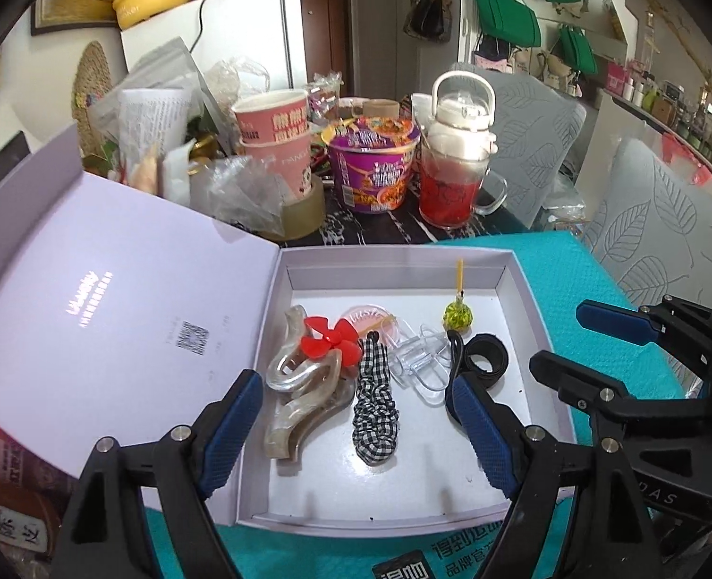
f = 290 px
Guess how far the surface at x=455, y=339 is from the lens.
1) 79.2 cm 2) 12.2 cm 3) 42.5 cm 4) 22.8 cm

4

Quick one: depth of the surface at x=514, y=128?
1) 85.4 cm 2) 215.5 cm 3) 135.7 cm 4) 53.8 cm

4

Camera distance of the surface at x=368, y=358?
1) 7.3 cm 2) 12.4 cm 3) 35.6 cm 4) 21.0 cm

4

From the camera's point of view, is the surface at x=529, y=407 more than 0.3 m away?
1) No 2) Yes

1

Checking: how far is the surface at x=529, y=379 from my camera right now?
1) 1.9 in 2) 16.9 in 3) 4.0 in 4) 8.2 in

4

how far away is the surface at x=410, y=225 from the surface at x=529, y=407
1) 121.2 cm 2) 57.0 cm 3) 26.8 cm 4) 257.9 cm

3

